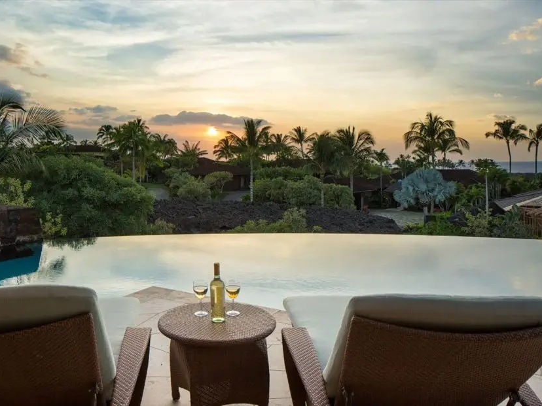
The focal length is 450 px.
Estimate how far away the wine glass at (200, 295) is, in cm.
236.9
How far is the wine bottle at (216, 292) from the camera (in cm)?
224.2
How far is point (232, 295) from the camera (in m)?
2.334
